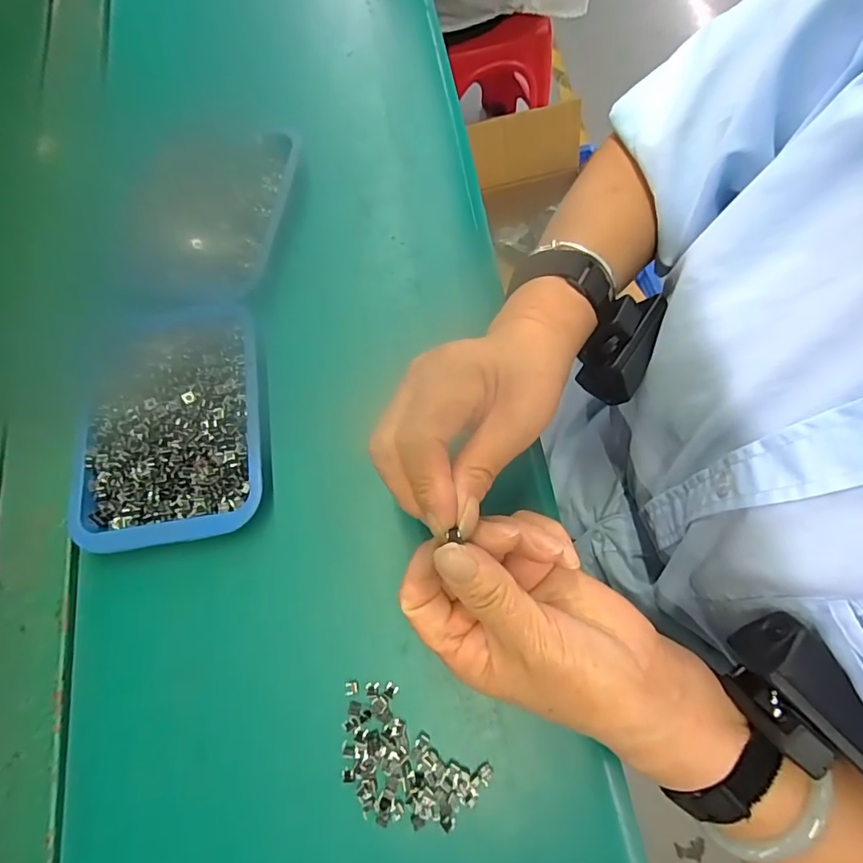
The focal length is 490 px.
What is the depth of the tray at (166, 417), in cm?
31.3
